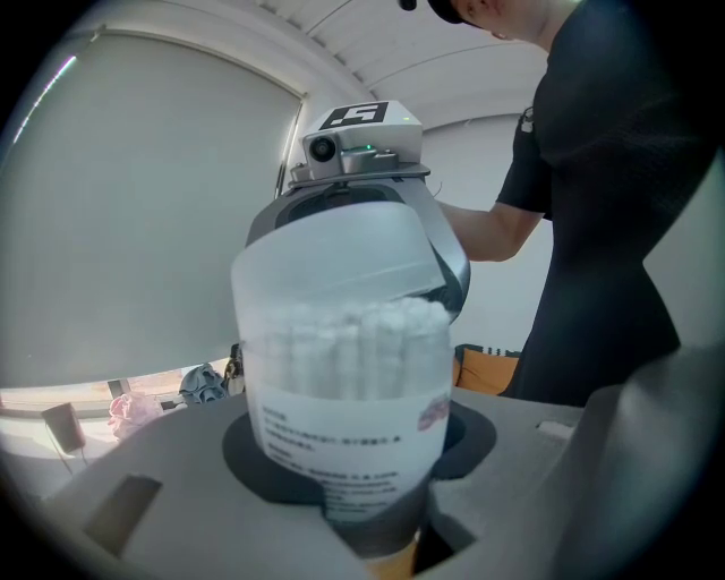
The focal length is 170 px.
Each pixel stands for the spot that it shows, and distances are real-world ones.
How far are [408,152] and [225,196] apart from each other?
1.069m

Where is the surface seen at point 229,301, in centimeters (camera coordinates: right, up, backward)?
(-73.1, -7.0, -81.0)

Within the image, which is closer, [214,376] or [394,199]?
[394,199]

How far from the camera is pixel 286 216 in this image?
0.290ft

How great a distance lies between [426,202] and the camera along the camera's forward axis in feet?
0.254

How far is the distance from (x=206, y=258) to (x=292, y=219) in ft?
3.180

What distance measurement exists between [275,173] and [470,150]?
70.06 inches

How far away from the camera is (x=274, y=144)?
0.875 m

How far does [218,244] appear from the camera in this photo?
73.3 centimetres

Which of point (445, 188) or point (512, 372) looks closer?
point (512, 372)

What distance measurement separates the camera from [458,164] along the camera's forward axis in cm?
132.5

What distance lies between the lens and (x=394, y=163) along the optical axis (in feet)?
0.348

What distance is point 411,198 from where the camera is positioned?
0.080 metres

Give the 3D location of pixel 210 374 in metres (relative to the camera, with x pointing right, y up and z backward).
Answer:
(-0.697, -0.393, -0.586)

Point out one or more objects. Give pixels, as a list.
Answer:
- cotton swab container [347,397]

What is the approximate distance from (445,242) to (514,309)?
1585 millimetres

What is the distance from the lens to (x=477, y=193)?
49.56 inches

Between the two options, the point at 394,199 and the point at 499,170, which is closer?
the point at 394,199
